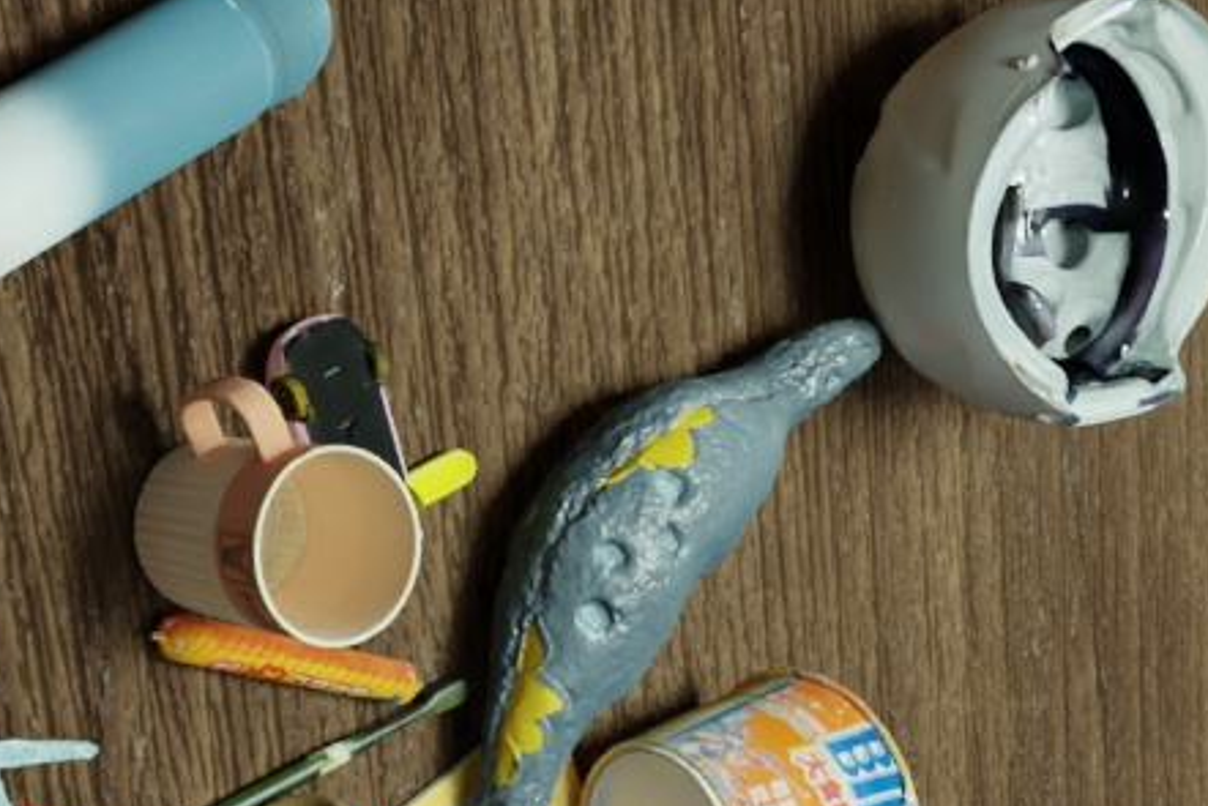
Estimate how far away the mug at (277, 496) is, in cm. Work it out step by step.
Edge pixels: (154, 465), (412, 593)
Real size: about 12.2 cm
Size in the image = sqrt((412 - 154)^2 + (593 - 465)^2) = 288 px
Focal length: about 2510 px
Depth = focal length * real size / size in the image = 2510 * 12.2 / 288 = 106.3 cm
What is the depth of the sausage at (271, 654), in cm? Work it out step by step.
Edge pixels: (152, 633), (422, 687)
Real size: about 12.6 cm
Size in the image = sqrt((422 - 152)^2 + (687 - 633)^2) = 275 px
Depth = focal length * real size / size in the image = 2510 * 12.6 / 275 = 115.0 cm
